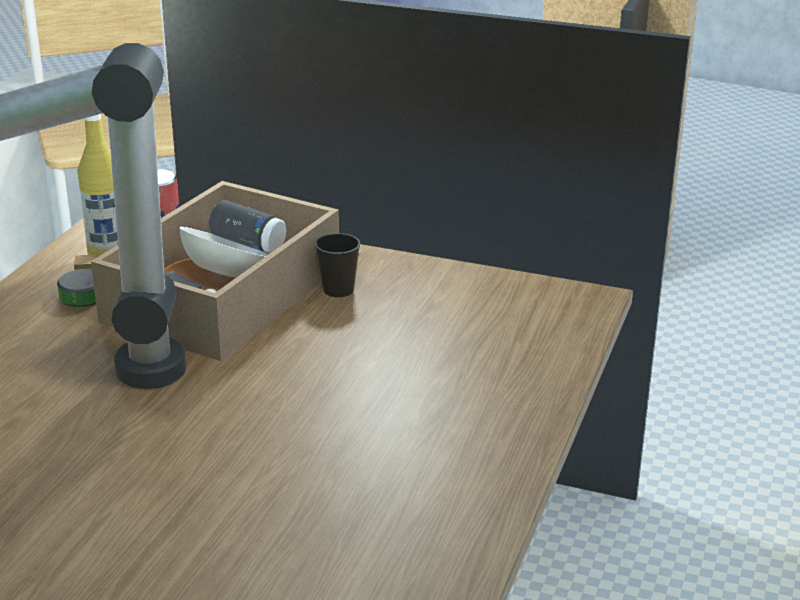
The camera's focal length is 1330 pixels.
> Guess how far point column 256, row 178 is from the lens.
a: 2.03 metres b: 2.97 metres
b
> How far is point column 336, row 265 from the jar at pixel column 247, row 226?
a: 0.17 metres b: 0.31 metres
a
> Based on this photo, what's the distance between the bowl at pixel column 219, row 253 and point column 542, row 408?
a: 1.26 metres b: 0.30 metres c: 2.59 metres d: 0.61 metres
d
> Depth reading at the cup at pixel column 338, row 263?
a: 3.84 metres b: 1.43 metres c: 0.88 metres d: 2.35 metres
d
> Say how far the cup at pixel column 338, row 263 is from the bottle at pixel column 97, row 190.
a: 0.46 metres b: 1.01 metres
a
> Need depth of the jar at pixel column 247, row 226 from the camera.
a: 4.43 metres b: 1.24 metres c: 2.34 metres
c
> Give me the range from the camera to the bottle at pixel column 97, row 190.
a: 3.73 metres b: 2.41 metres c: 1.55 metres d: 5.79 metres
b
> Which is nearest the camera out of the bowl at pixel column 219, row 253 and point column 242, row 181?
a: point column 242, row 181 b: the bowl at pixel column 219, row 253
b
